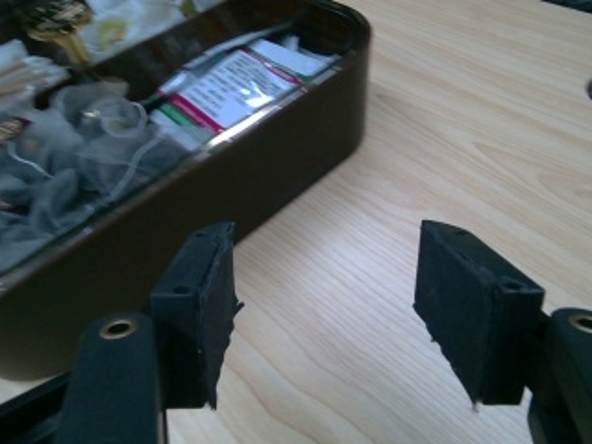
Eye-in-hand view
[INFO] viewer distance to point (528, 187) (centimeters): 21.8
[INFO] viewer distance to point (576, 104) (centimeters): 25.5
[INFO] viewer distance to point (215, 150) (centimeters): 16.4
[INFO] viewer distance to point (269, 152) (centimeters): 18.7
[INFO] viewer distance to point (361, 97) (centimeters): 21.8
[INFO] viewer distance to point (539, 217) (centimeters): 20.6
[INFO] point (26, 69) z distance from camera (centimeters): 26.2
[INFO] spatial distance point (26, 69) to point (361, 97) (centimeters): 22.1
